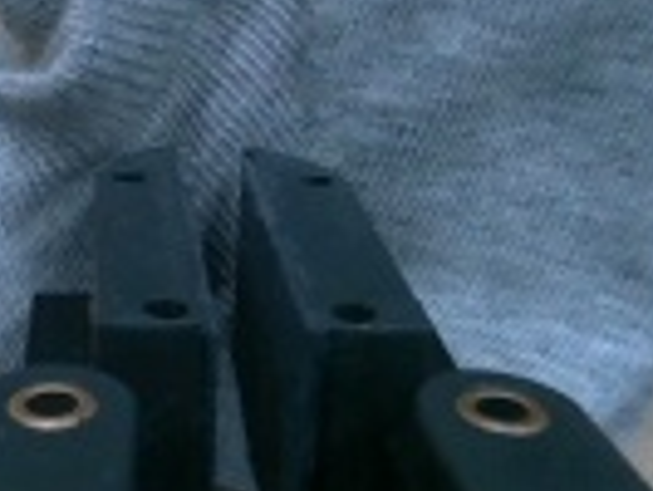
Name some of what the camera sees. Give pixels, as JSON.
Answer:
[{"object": "sock", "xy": [341, 12]}]

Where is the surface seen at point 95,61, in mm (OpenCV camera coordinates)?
(-22, -17, 98)

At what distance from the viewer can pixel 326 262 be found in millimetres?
83

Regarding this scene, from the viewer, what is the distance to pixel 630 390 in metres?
0.115

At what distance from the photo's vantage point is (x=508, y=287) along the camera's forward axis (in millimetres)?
118

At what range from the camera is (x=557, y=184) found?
4.99 inches

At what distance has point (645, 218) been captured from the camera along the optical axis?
0.127 m

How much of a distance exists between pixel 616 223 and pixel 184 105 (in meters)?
0.051

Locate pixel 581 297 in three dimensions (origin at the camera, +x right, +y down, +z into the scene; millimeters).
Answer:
(26, 5, 119)

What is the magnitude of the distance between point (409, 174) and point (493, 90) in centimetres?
1.7

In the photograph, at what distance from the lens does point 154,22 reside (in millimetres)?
100

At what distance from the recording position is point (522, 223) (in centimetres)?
12.4

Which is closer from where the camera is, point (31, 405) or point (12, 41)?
point (31, 405)

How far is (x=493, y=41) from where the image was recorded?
138 mm

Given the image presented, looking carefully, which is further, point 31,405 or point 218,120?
point 218,120

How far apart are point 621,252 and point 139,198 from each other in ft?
0.191

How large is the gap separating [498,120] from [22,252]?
5.9 cm
